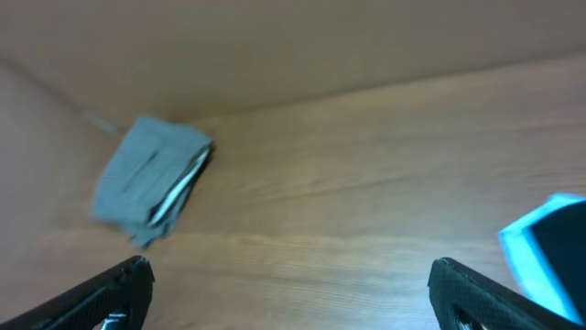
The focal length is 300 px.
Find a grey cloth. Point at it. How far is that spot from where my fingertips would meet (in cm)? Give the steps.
Where the fingertips would meet: at (289, 273), depth ~ 9.5 cm
Grey cloth: at (156, 164), depth ~ 71.3 cm
Ahead = object depth - fingertip depth = 71.3 - 9.5 = 61.8 cm
Right of the fingertips ~ -32.3 cm
Down from the fingertips ~ -3.3 cm
Distance = sqrt(ahead**2 + right**2 + down**2) = sqrt(61.8**2 + (-32.3)**2 + (-3.3)**2) = 69.8 cm
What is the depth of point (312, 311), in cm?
45.6
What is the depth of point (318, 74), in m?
0.709
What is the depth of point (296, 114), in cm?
75.9
